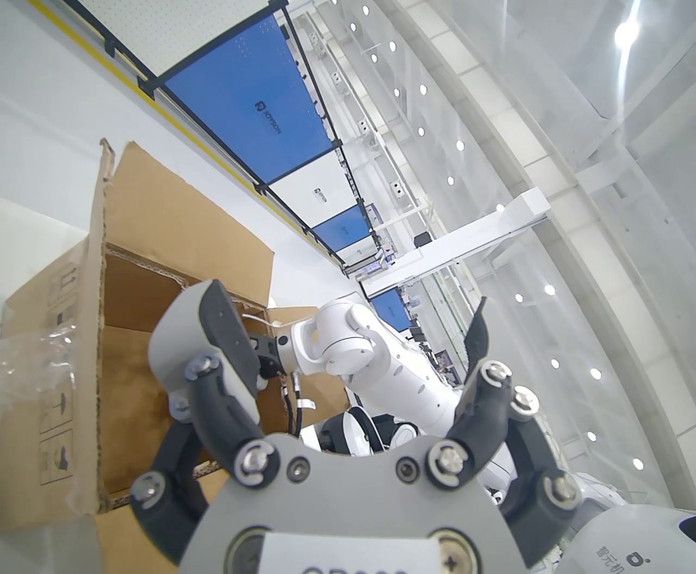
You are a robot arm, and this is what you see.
The estimated depth of the surface at (x=545, y=354) from the camera is 844 centimeters.
Looking through the camera, the surface at (x=569, y=232) is about 611 centimeters away.
Between the surface at (x=89, y=82) and the surface at (x=248, y=300), the more distant from the lens is the surface at (x=89, y=82).
The range from the camera to the surface at (x=541, y=239) is 701 centimeters.
Relative to the camera, the surface at (x=262, y=126) sits at a depth of 241 centimeters.
The estimated distance from the surface at (x=248, y=300) to the surface at (x=545, y=354) is 1058 centimeters.
Relative to the camera, the surface at (x=608, y=211) sits at a depth of 580 centimeters.
